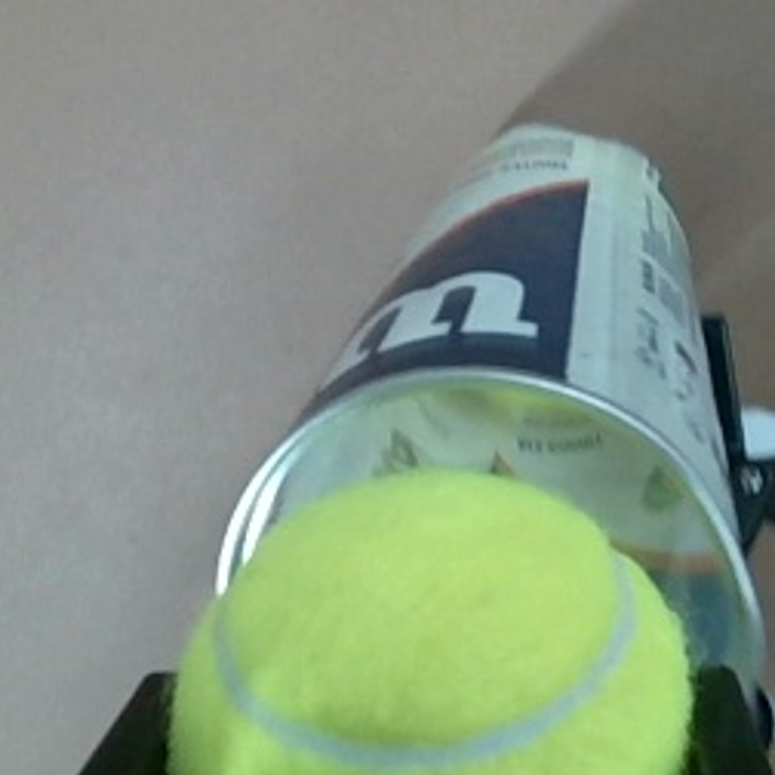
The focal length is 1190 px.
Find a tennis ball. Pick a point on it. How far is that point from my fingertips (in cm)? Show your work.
Where the fingertips would meet: at (439, 718), depth ≈ 16.4 cm
Tennis ball: at (432, 727), depth ≈ 12.4 cm
Ahead = object depth - fingertip depth = 12.4 - 16.4 = -4.0 cm
Right of the fingertips ≈ 0.2 cm
Down from the fingertips ≈ -1.3 cm
Distance = √(ahead² + right² + down²) = √((-4.0)² + 0.2² + (-1.3)²) = 4.2 cm
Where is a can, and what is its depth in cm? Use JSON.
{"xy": [527, 349], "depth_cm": 17.0}
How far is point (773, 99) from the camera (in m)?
0.341
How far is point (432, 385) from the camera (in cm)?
16.6
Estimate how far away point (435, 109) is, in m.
0.347
